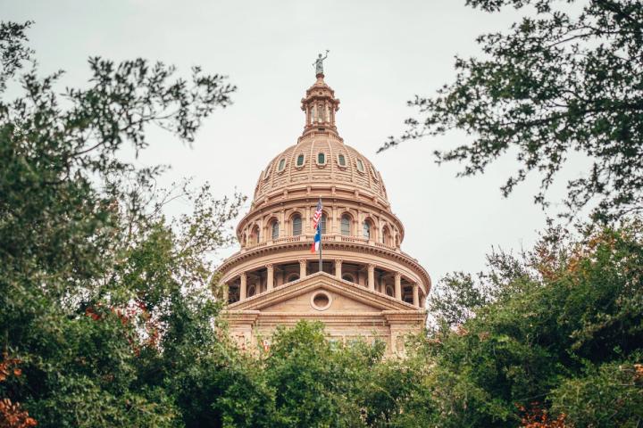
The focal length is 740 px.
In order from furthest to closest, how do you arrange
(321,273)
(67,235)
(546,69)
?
(321,273)
(546,69)
(67,235)

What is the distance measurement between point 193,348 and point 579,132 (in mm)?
11850

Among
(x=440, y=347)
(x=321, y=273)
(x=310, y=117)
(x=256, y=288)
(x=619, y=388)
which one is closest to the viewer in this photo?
(x=619, y=388)

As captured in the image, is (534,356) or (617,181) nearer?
(617,181)

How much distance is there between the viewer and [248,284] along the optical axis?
206ft

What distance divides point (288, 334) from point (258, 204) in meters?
44.2

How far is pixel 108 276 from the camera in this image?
18281 millimetres

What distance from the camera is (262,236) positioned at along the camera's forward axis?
6488 cm

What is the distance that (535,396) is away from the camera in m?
19.6

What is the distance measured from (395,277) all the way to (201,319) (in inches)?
1716

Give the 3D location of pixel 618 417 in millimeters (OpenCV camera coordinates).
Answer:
(6925, 4759, 17188)

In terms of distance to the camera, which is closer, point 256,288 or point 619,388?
point 619,388

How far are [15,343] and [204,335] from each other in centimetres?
522

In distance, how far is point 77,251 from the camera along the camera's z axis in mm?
9648

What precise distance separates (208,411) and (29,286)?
888cm

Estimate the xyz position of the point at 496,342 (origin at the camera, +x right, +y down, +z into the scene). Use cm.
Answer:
(507, 375, 2142)

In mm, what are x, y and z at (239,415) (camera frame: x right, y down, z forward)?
(-2162, 5328, 19500)

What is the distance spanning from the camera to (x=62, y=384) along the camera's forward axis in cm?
1592

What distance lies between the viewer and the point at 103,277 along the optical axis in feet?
57.7

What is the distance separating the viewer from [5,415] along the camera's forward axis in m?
14.2

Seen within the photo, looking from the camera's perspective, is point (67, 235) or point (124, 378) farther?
point (124, 378)

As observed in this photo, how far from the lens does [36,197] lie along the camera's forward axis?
30.0 ft

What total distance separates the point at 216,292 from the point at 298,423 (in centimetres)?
434
